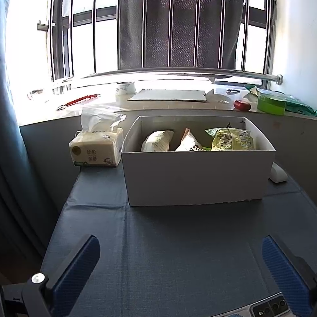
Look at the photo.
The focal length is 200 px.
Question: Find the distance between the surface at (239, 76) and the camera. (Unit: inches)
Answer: 35.6

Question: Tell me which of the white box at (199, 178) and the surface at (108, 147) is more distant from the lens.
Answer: surface at (108, 147)

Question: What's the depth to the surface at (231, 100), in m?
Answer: 0.673

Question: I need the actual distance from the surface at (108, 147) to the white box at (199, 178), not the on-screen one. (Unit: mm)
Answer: 254

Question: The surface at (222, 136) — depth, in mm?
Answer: 391

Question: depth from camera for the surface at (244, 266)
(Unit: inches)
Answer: 9.6

